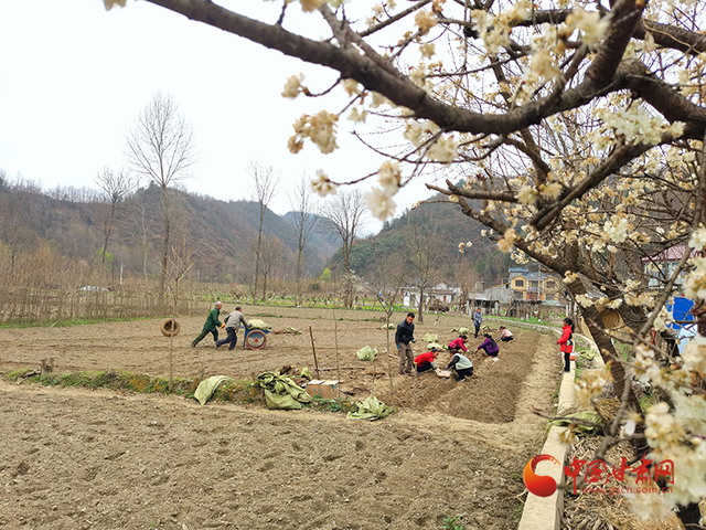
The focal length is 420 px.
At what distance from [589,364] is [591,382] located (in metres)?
10.4

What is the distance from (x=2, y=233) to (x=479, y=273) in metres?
61.1

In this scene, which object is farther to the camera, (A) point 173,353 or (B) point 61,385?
(A) point 173,353

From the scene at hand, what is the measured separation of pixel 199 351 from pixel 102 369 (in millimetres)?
2655

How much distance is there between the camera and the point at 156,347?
1121 cm

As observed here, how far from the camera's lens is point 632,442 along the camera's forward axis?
3072 mm

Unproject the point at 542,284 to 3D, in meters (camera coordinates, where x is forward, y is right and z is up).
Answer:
(54.44, 24.67, -2.52)

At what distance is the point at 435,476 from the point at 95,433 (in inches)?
153

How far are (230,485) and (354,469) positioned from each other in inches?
46.2

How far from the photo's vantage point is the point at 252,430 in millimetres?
4969

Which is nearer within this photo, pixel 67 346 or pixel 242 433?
pixel 242 433

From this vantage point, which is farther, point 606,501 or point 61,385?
point 61,385

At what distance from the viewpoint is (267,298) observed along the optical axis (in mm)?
39812

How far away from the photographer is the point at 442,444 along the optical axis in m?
4.62

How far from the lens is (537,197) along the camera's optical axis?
1.76 meters

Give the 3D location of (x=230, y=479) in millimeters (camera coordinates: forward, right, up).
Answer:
(3951, -1164, -2031)

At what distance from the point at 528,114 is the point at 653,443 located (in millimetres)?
1087

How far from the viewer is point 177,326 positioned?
39.6 feet

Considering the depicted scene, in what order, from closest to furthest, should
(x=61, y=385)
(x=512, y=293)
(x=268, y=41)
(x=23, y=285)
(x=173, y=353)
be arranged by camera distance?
1. (x=268, y=41)
2. (x=61, y=385)
3. (x=173, y=353)
4. (x=23, y=285)
5. (x=512, y=293)

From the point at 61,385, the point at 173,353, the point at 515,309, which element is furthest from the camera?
the point at 515,309

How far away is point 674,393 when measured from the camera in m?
1.15

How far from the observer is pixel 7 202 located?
4981 cm

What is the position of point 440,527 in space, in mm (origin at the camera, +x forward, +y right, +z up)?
(3146, 661, -1975)
